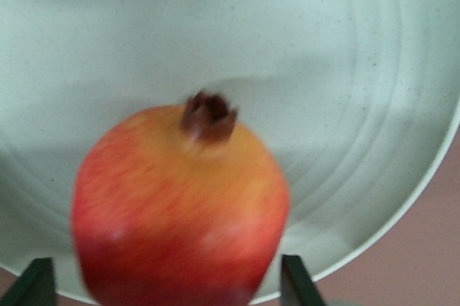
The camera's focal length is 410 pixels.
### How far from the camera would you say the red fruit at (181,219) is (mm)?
Around 122 millimetres

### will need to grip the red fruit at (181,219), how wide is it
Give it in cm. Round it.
Around 8 centimetres

